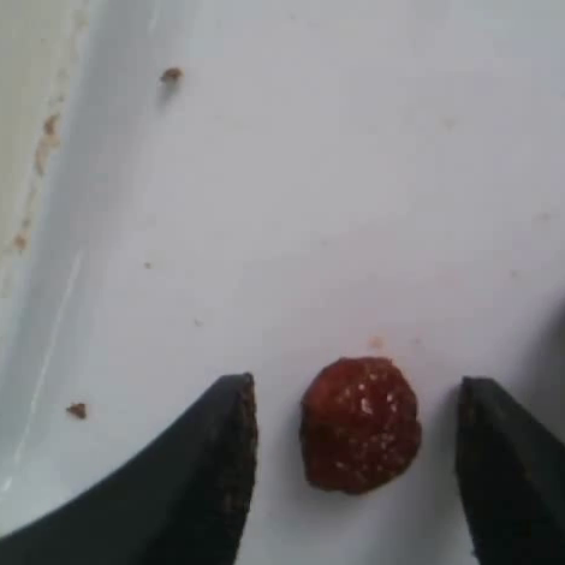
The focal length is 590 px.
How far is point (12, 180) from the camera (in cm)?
13.0
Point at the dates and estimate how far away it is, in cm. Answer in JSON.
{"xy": [361, 423], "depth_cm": 11.1}
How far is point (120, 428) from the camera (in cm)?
14.1
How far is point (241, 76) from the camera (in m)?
0.115
